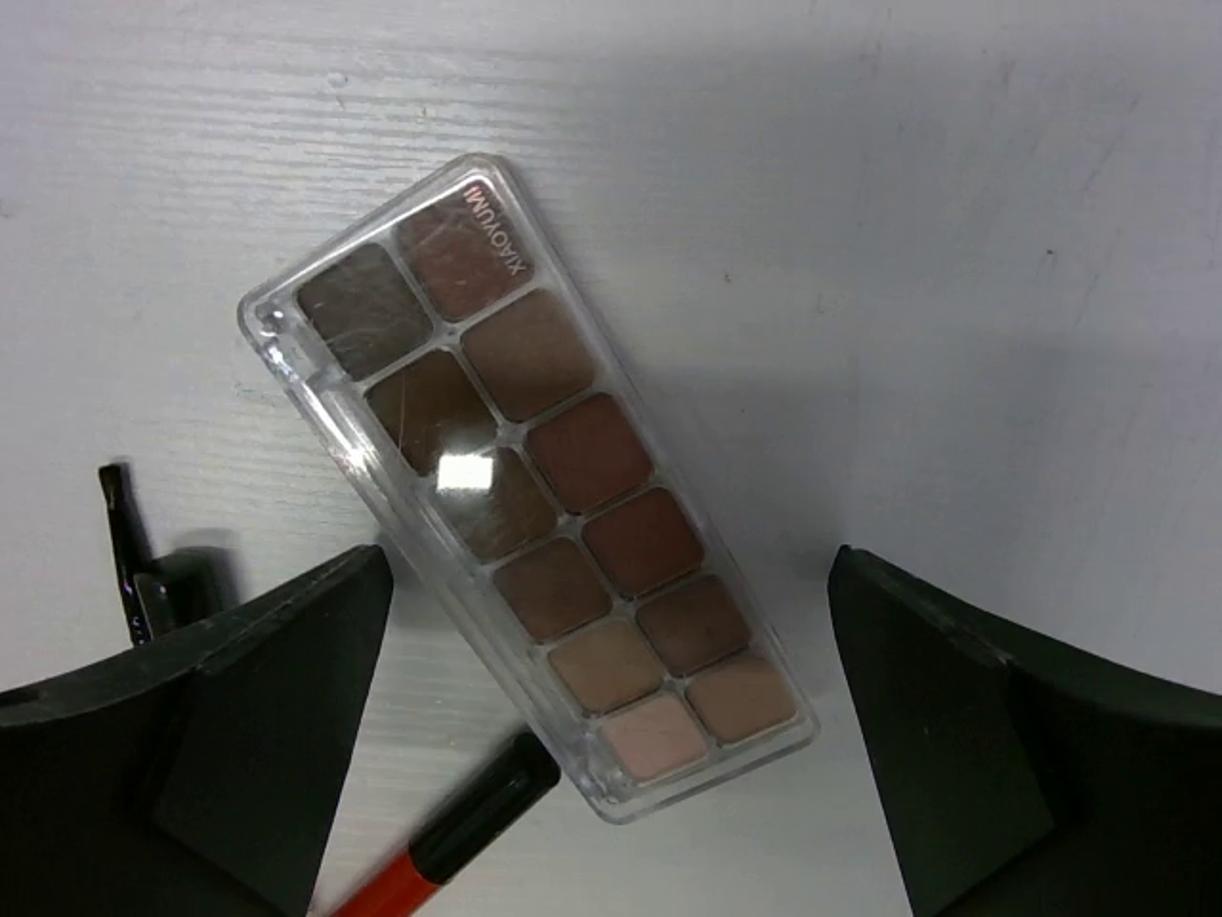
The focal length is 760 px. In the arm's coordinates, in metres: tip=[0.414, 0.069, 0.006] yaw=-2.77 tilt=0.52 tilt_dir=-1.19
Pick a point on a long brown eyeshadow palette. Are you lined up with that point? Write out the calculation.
Long brown eyeshadow palette: pixel (524, 488)
Spot straight below the gripper: (604, 560)
Gap right in the picture ~ -0.015 m
Gap up in the picture ~ 0.016 m
Picture right, in the arm's axes = (cos(yaw), sin(yaw)) = (cos(-2.77), sin(-2.77)) = (-0.932, -0.363)
Picture up, in the arm's axes = (-sin(yaw), cos(yaw)) = (0.363, -0.932)
Move = gap right * picture right + gap up * picture up = -0.015 * (-0.932, -0.363) + 0.016 * (0.363, -0.932) = (0.020, -0.009) m
Goal = tip + move = (0.414, 0.069) + (0.020, -0.009) = (0.434, 0.060) m
Distance to move = sqrt(0.020**2 + (-0.009)**2) = 0.022 m
Lined up (within 0.02 m)? 0.022 >= 0.02, so no
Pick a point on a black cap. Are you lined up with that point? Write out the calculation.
Black cap: pixel (449, 841)
Spot straight below the gripper: (604, 560)
Gap right in the picture ~ -0.035 m
Gap up in the picture ~ -0.064 m
Picture right, in the arm's axes = (cos(yaw), sin(yaw)) = (cos(-2.77), sin(-2.77)) = (-0.932, -0.363)
Picture up, in the arm's axes = (-sin(yaw), cos(yaw)) = (0.363, -0.932)
Move = gap right * picture right + gap up * picture up = -0.035 * (-0.932, -0.363) + (-0.064) * (0.363, -0.932) = (0.009, 0.072) m
Goal = tip + move = (0.414, 0.069) + (0.009, 0.072) = (0.423, 0.141) m
Distance to move = sqrt(0.009**2 + 0.072**2) = 0.073 m
Lined up (within 0.02 m)? 0.073 >= 0.02, so no
